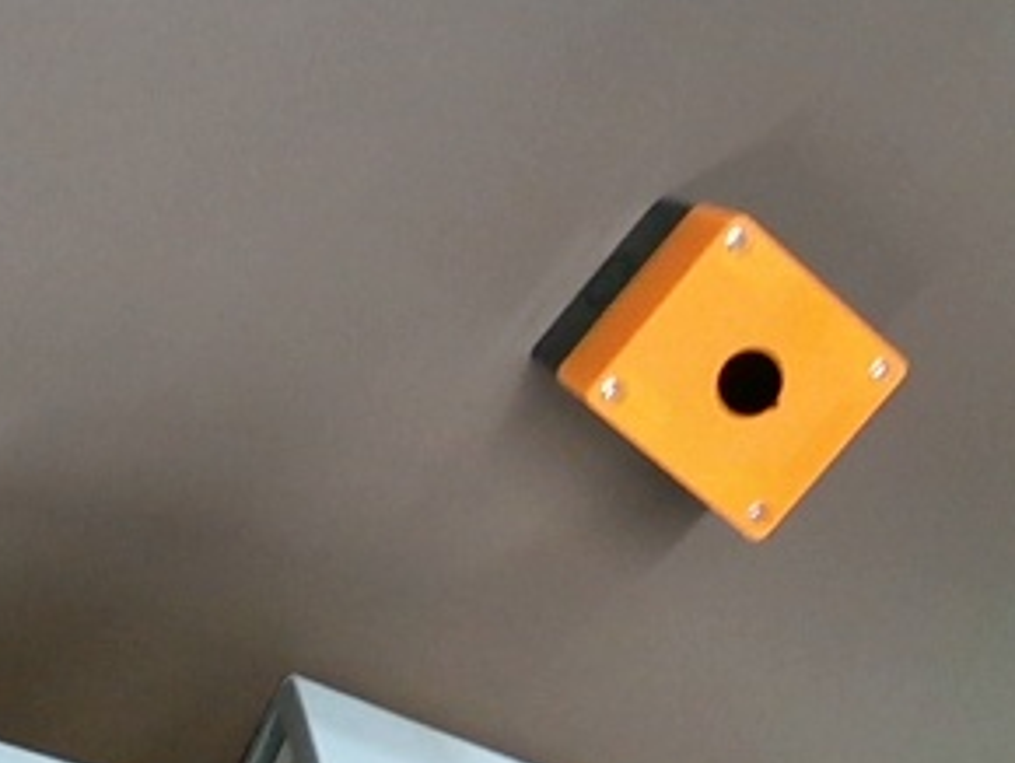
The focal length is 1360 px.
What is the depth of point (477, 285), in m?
0.455
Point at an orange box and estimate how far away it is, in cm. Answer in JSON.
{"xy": [712, 351], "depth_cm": 40.4}
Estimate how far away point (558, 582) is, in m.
0.483
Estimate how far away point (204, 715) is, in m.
0.476
